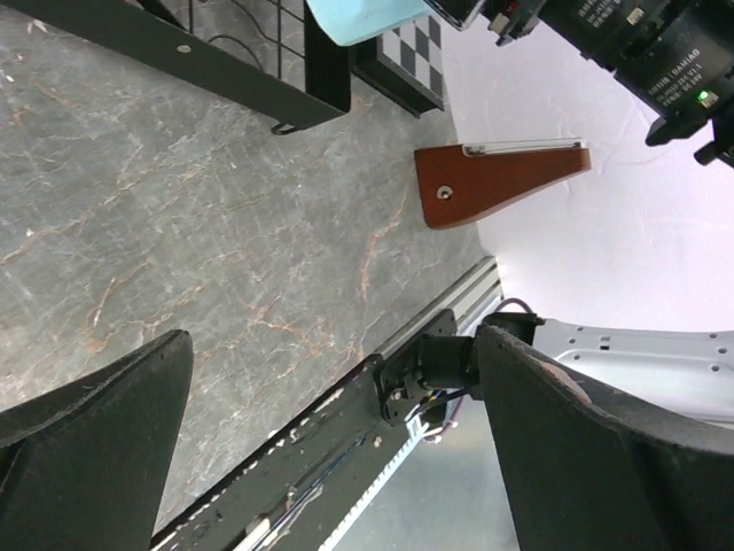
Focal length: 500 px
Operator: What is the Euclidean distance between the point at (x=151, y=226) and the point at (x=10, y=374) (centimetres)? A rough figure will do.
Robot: Approximately 13 cm.
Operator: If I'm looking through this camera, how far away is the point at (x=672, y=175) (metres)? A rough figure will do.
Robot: Approximately 0.69 m.
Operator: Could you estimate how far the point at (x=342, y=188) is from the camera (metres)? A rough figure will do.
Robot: Approximately 0.53 m.
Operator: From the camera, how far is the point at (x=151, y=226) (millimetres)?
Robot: Approximately 340 mm.
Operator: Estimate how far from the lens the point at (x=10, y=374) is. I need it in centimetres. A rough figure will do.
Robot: Approximately 26 cm.
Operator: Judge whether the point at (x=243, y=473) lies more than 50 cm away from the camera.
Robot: No.
